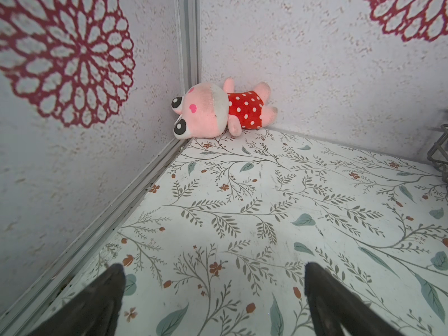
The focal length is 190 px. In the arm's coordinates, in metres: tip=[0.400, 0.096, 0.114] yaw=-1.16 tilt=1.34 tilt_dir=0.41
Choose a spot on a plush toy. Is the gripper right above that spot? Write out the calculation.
Plush toy: pixel (217, 112)
Where the gripper would land: (214, 332)
Offset right in the picture ~ 0.003 m
Offset up in the picture ~ 0.283 m
Picture right, in the arm's axes = (cos(yaw), sin(yaw)) = (cos(-1.16), sin(-1.16)) = (0.399, -0.917)
Picture up, in the arm's axes = (-sin(yaw), cos(yaw)) = (0.917, 0.399)
Move = offset right * picture right + offset up * picture up = 0.003 * (0.399, -0.917) + 0.283 * (0.917, 0.399) = (0.261, 0.110) m
Goal = tip + move = (0.400, 0.096) + (0.261, 0.110) = (0.661, 0.206) m
Length of the move = sqrt(0.261**2 + 0.110**2) = 0.283 m
Lined up (within 0.02 m)? 0.283 >= 0.02, so no
